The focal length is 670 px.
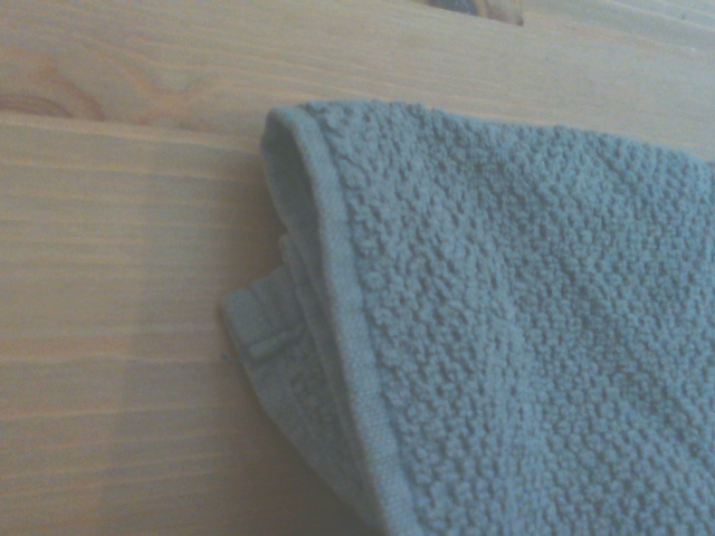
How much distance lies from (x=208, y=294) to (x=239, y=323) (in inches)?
0.43

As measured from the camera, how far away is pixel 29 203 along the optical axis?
0.143 meters

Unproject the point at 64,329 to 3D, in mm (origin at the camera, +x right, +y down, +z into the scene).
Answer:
(-59, 11, 139)

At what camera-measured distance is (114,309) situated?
0.475ft

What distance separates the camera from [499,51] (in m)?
0.216

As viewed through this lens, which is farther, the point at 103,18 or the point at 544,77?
the point at 544,77

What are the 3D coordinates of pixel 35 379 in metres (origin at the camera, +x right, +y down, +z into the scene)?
(-0.063, 0.020, 0.135)

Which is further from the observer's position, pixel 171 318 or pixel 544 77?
pixel 544 77

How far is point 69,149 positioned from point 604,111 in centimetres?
17.2

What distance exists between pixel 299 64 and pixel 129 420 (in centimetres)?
10.1

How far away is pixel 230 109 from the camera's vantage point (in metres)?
0.169

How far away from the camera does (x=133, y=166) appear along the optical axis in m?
0.155

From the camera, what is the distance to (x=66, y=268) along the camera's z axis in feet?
0.468

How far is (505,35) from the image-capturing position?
219 mm

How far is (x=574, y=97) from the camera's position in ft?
0.744

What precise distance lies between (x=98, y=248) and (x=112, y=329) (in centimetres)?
1.8

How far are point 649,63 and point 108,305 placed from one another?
0.209 metres

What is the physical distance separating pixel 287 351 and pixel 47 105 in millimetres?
75

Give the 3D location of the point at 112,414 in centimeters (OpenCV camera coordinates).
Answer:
(-5.0, 2.8, 14.0)

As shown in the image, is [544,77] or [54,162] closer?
[54,162]

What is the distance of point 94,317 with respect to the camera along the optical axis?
14.3cm
